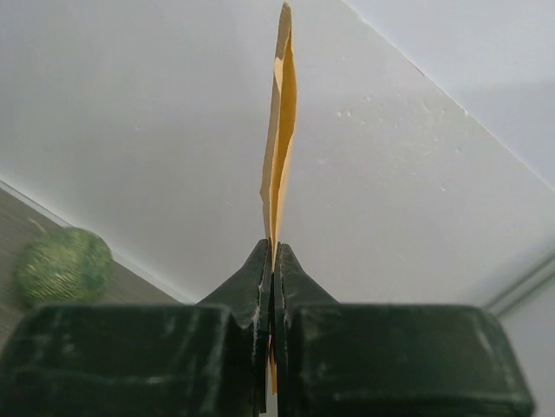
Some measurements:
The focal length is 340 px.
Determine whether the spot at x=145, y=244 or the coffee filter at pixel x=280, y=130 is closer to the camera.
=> the coffee filter at pixel x=280, y=130
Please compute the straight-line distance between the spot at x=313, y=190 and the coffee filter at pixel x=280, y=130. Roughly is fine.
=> around 479 mm
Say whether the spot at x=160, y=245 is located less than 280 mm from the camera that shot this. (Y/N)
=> N
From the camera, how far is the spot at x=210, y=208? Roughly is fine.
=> around 617 mm
